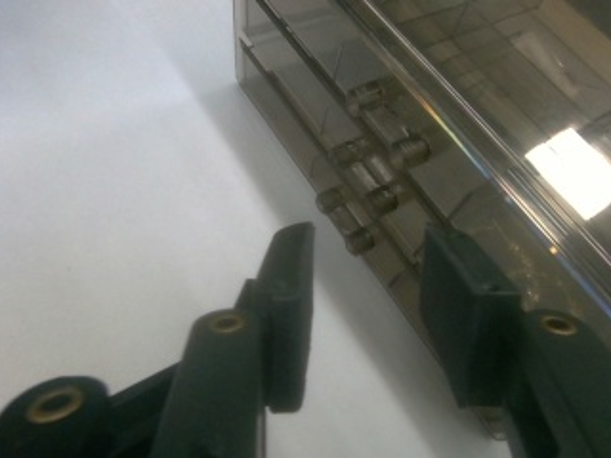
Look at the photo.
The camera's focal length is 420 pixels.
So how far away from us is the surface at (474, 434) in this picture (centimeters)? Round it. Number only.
18
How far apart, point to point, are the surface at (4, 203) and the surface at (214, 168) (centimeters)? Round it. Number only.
10
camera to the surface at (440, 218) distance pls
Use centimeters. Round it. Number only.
15
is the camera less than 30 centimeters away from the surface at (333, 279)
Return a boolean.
True
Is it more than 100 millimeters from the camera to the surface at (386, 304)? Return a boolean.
True
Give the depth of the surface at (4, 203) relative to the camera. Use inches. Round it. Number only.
8
